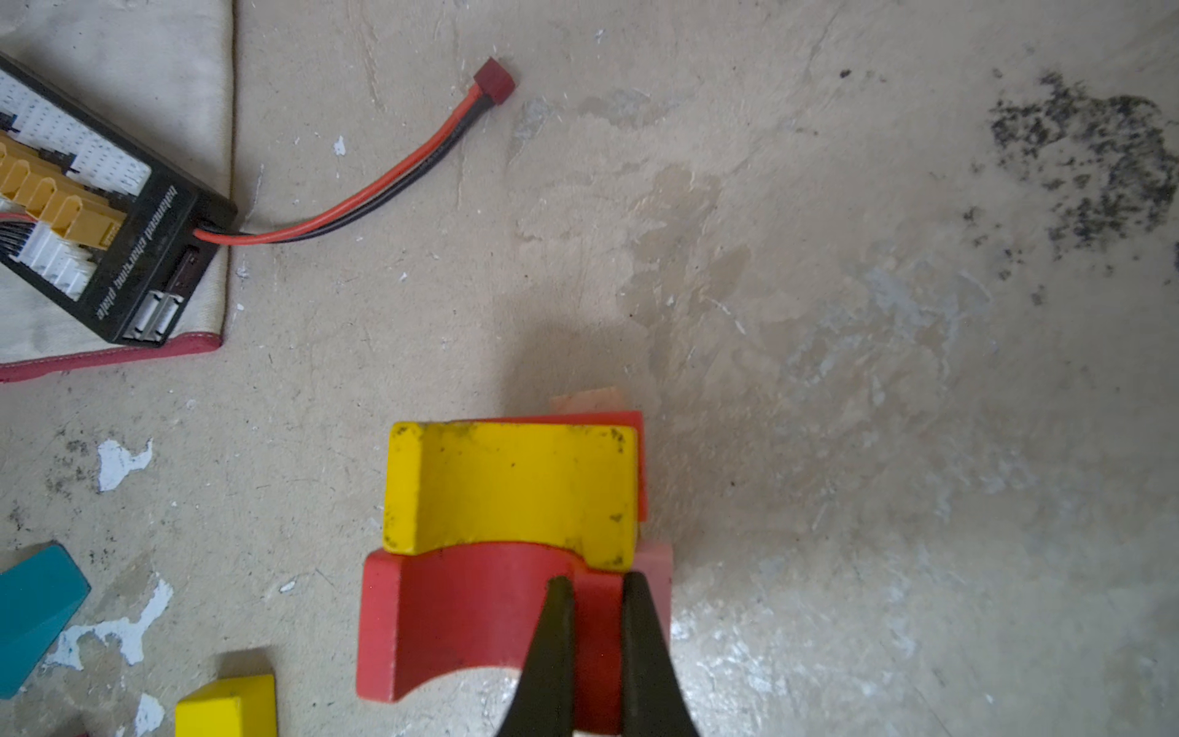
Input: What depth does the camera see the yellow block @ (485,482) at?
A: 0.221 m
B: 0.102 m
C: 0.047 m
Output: B: 0.102 m
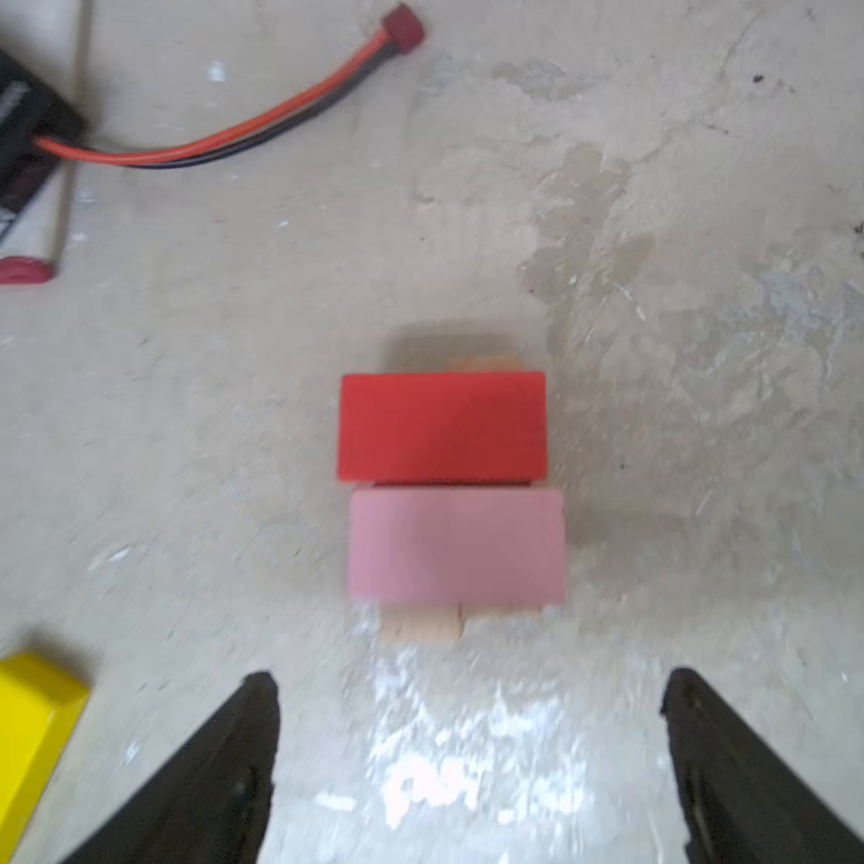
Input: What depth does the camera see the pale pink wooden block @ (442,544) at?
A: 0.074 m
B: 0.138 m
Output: B: 0.138 m
